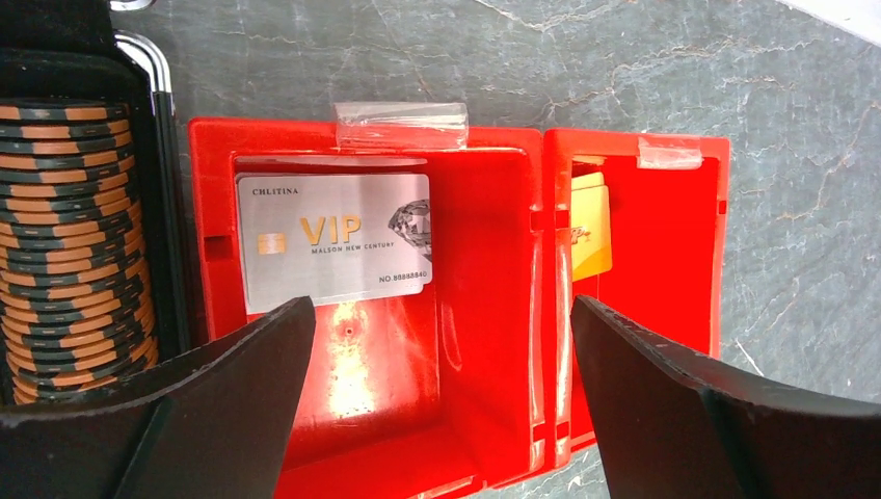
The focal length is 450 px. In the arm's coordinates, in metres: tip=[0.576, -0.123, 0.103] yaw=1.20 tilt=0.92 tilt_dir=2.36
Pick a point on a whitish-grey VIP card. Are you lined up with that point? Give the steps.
Whitish-grey VIP card: at (335, 229)
Going straight down, the gripper lands at: (373, 282)
Error right in the picture ≈ -0.018 m
Error up in the picture ≈ 0.025 m
Picture right, in the arm's axes = (cos(yaw), sin(yaw)) = (cos(1.20), sin(1.20)) = (0.362, 0.932)
Picture up, in the arm's axes = (-sin(yaw), cos(yaw)) = (-0.932, 0.362)
Move = error right × picture right + error up × picture up = -0.018 × (0.362, 0.932) + 0.025 × (-0.932, 0.362) = (-0.030, -0.008) m
New position = tip + move = (0.576, -0.123) + (-0.030, -0.008) = (0.546, -0.131) m
Length of the move = √((-0.030)² + (-0.008)²) = 0.031 m
Lined up (within 0.02 m)? 0.031 ≥ 0.02, so no
